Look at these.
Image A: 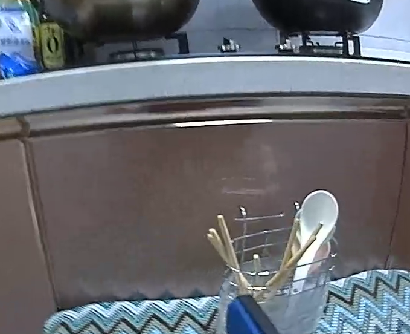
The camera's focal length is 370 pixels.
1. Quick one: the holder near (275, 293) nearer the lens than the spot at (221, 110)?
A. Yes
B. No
A
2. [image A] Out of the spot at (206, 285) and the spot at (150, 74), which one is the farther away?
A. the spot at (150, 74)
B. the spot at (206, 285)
B
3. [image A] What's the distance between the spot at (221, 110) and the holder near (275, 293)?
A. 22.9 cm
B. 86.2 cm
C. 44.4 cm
A
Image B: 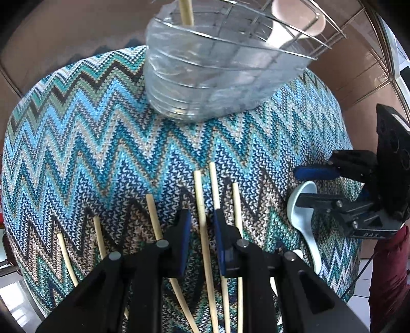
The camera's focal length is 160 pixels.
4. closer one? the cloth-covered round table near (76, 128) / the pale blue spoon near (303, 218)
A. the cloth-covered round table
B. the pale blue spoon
A
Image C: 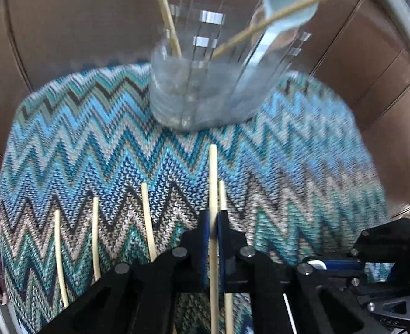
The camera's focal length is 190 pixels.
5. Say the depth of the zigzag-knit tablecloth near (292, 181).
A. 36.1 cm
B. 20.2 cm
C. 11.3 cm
B
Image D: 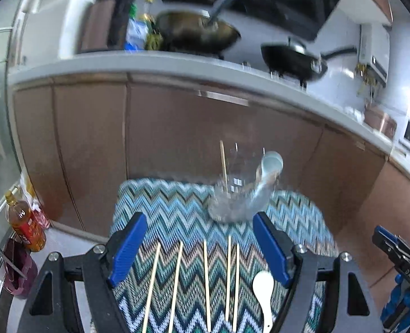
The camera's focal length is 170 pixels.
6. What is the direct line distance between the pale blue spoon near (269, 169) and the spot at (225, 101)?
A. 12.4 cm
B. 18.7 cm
B
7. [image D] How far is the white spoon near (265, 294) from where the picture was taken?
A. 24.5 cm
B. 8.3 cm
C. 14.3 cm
A
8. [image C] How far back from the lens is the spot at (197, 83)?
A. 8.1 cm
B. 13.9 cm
B
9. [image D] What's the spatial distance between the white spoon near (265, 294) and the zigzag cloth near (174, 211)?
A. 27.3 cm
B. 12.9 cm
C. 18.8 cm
A
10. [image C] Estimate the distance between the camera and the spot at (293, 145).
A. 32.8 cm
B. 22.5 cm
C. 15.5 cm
B
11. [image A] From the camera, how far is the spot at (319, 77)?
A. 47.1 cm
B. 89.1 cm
A
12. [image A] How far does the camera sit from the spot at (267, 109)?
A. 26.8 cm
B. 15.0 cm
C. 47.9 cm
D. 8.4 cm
C
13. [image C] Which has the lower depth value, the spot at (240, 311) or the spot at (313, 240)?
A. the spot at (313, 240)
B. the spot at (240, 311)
B
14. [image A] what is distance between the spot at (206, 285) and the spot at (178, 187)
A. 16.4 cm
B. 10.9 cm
A
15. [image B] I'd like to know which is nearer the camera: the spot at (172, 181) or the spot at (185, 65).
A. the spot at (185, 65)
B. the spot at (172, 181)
A
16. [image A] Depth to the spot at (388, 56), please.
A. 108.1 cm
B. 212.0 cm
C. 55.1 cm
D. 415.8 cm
A
